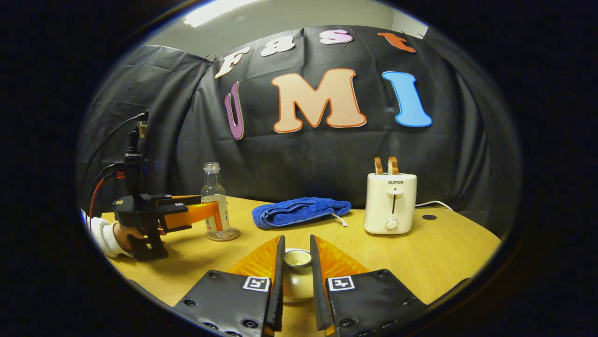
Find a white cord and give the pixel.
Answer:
(443, 203)

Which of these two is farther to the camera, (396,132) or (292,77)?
(292,77)

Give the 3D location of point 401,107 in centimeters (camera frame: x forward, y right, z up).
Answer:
(46.7, 42.8, 30.8)

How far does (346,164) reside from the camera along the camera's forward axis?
0.590 m

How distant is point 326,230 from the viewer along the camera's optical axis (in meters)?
0.408

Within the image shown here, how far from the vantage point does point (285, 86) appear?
62.5cm

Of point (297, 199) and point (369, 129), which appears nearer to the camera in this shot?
point (369, 129)

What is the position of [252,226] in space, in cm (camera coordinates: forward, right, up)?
(41.9, -14.2, -18.8)

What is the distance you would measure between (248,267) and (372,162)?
587 mm

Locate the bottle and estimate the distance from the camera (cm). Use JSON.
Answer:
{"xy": [224, 223], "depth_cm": 31.4}

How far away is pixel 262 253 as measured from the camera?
103 mm

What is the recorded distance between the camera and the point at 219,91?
31.08 inches

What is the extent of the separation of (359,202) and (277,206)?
34.9 cm

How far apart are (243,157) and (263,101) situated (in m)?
0.343

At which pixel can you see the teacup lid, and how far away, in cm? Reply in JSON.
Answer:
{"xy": [297, 258], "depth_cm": 10.9}

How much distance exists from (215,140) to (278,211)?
0.677 meters

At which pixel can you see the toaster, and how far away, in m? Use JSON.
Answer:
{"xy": [390, 202], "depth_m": 0.309}

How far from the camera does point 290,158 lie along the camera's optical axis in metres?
0.668

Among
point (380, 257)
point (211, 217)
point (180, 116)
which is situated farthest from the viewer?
point (180, 116)

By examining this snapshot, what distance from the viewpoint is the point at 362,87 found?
20.64 inches

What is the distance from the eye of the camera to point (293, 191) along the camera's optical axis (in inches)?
27.37
